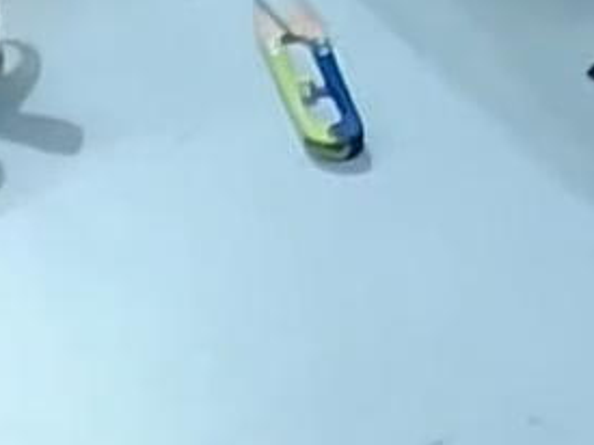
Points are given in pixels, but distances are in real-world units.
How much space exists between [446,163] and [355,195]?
1.57 inches

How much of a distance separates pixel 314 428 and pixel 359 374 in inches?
1.10

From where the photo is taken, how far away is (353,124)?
532 millimetres

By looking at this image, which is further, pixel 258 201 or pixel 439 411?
pixel 258 201

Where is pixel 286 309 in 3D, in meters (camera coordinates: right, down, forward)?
(-0.003, 0.027, 0.454)

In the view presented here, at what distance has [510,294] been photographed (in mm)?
466

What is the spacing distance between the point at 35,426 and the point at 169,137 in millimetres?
145

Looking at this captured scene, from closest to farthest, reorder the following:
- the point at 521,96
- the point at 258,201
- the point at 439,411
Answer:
the point at 439,411
the point at 258,201
the point at 521,96

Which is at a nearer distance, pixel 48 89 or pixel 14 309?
pixel 14 309

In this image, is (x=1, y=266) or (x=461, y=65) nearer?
(x=1, y=266)

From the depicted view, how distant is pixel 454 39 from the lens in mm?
593

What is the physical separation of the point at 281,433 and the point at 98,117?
0.165 m

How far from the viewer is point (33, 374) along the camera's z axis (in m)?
0.423

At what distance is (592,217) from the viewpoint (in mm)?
501

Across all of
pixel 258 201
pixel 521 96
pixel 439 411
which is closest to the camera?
pixel 439 411

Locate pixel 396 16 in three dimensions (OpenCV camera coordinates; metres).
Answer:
(0.040, -0.084, 0.602)

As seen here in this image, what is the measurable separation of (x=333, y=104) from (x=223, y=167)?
0.057 meters

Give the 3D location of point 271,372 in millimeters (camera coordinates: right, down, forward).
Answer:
(-8, 44, 433)

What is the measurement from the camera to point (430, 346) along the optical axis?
447 millimetres

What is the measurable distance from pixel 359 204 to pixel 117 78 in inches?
4.40

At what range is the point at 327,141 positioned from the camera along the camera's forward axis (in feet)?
1.719

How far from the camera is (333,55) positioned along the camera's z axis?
0.573 m

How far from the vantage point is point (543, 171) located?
1.710ft
